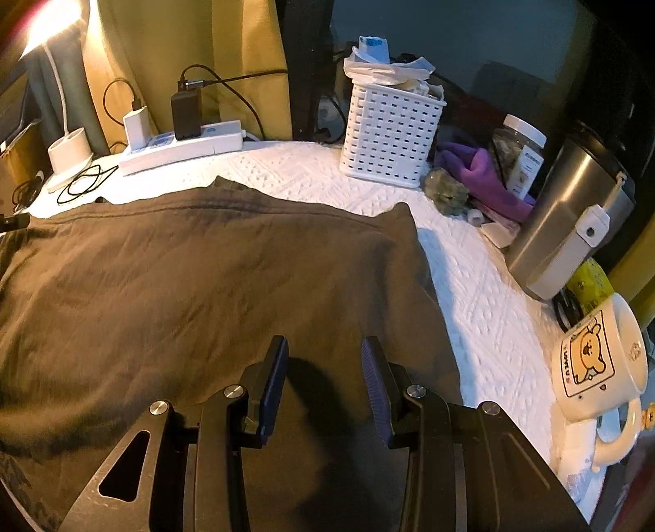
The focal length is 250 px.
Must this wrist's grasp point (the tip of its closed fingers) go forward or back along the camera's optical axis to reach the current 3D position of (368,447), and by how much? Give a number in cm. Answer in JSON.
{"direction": "back", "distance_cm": 2.3}

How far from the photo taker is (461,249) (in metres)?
0.218

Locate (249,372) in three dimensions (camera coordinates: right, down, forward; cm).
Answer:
(-2.9, 3.5, 8.9)

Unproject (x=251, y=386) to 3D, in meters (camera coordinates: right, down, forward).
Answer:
(-0.025, 0.037, 0.079)

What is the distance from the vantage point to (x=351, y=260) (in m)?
0.175

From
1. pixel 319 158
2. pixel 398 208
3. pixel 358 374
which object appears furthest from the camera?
pixel 319 158

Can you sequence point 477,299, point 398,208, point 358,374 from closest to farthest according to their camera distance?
point 358,374
point 477,299
point 398,208

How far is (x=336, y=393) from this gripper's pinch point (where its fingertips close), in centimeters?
2.4

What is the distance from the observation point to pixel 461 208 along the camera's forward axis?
242mm

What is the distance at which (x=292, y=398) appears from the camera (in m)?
0.119

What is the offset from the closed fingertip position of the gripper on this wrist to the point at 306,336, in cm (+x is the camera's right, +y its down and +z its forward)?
(-1.2, -0.5, 1.1)

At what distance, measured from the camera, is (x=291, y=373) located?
12.7 cm

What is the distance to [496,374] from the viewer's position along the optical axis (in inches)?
5.63

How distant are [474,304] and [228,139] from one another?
34.0 cm

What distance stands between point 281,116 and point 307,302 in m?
0.279

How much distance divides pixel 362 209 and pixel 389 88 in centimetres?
12.7

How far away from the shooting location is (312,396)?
0.120 m

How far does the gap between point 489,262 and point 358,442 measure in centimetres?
20.3

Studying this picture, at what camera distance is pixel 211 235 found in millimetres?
182

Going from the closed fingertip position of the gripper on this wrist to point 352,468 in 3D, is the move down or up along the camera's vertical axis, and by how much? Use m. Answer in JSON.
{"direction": "down", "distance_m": 0.056}

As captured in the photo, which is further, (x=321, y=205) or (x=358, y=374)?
(x=321, y=205)

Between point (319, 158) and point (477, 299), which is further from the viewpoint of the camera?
point (319, 158)

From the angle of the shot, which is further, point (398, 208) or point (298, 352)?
point (398, 208)

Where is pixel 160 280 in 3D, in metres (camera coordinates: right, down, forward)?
(-0.119, 0.000, 0.153)

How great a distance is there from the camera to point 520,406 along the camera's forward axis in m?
0.127

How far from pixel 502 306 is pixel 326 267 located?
157 mm

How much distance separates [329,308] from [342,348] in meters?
0.027
